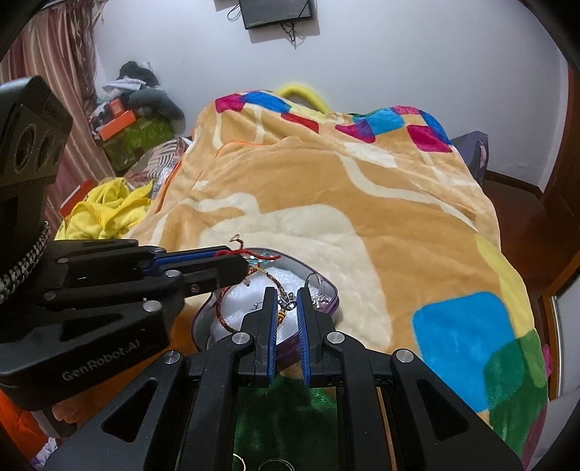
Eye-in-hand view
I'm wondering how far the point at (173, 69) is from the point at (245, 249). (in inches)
roughly 68.5 inches
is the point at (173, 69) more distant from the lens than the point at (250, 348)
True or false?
true
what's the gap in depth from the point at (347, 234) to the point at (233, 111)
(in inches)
roughly 11.8 inches
